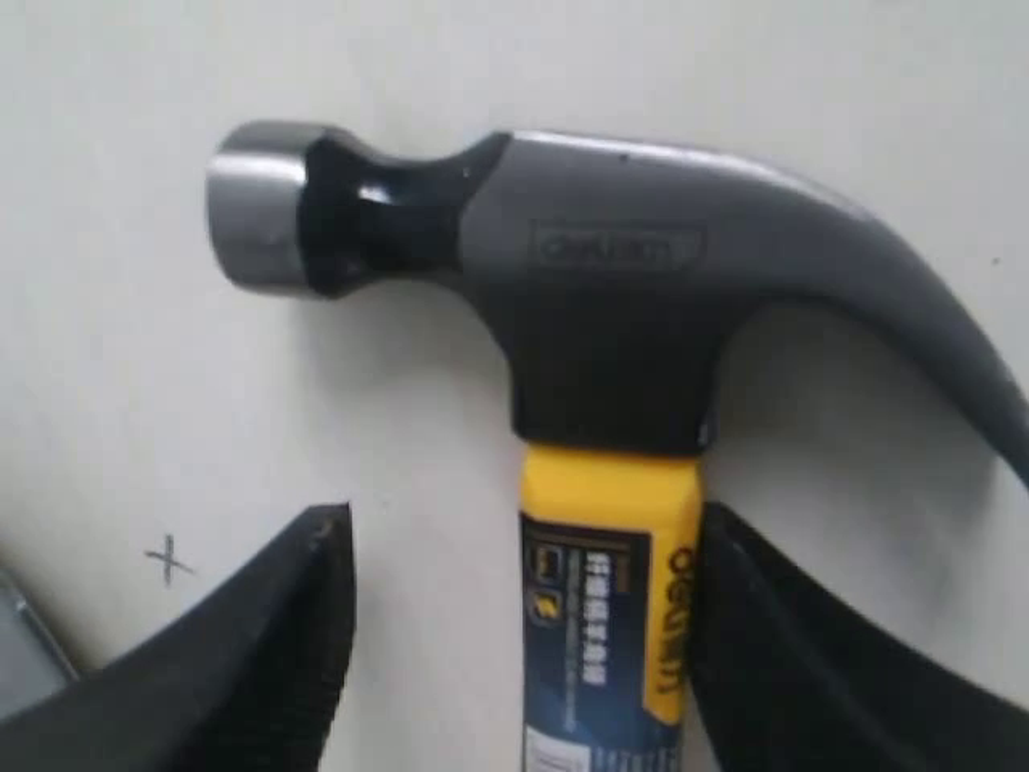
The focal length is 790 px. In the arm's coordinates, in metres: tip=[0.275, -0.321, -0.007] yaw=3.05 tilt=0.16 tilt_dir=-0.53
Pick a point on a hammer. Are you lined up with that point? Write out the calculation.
Hammer: at (613, 261)
Where the gripper would land: (523, 561)
Gap right in the image: about 0.012 m
Gap up in the image: about 0.049 m
Image right, in the arm's axes = (cos(yaw), sin(yaw)) = (cos(3.05), sin(3.05)) = (-0.996, 0.091)
Image up, in the arm's axes = (-sin(yaw), cos(yaw)) = (-0.091, -0.996)
Move = gap right * image right + gap up * image up = 0.012 * (-0.996, 0.091) + 0.049 * (-0.091, -0.996) = (-0.016, -0.048) m
Goal = tip + move = (0.275, -0.321) + (-0.016, -0.048) = (0.259, -0.369) m
Length of the move = sqrt((-0.016)^2 + (-0.048)^2) = 0.051 m
Lined up (within 0.02 m)? 0.051 >= 0.02, so no
